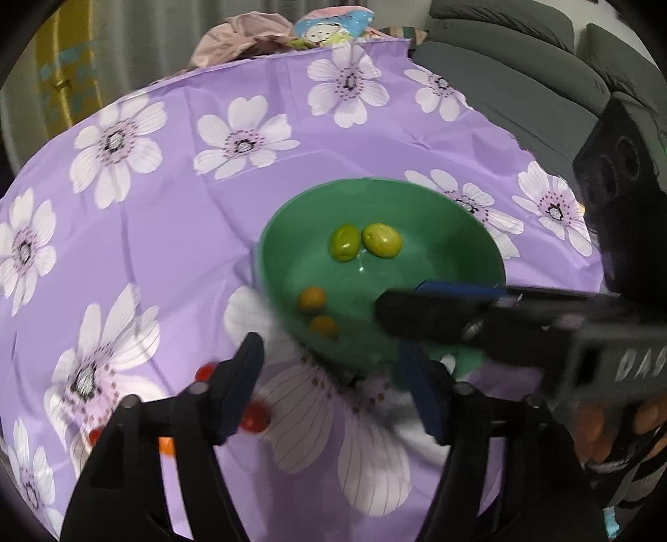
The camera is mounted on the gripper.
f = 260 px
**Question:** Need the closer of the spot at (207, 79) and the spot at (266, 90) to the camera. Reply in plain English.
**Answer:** That's the spot at (207, 79).

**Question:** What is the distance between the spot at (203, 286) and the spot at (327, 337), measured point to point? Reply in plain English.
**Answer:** My estimate is 5.3 inches.

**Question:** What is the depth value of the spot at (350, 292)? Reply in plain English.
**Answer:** Its depth is about 10.3 inches.

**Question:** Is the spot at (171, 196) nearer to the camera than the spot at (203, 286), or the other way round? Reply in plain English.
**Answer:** That's the spot at (203, 286).

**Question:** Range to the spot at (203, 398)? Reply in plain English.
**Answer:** Approximately 2.5 inches.

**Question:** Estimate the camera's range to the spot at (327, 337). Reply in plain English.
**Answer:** 8.0 inches, roughly.

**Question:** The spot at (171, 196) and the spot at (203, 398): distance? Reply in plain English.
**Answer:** Around 17.5 inches.

